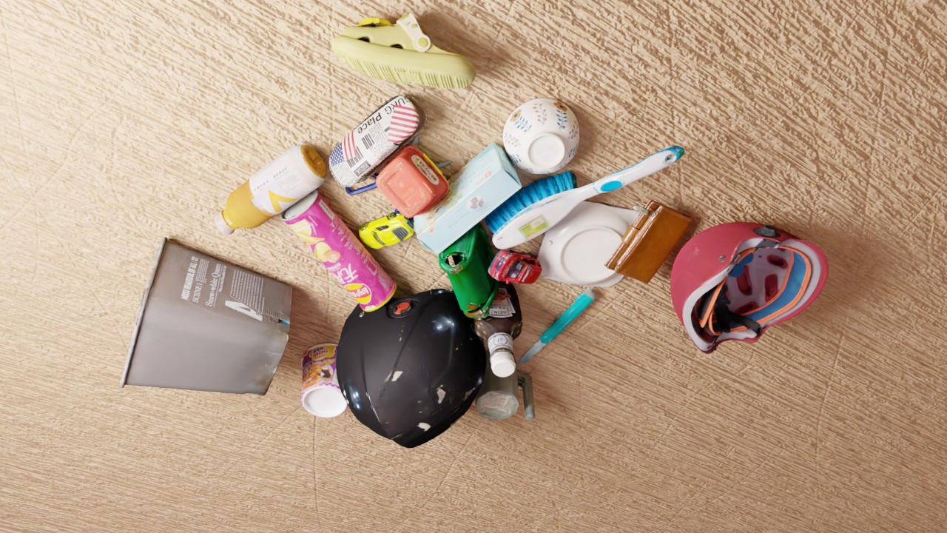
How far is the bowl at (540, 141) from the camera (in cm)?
98.5
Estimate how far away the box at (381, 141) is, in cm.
96.3
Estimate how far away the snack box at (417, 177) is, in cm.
98.3
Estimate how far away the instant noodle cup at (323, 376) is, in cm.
123.6
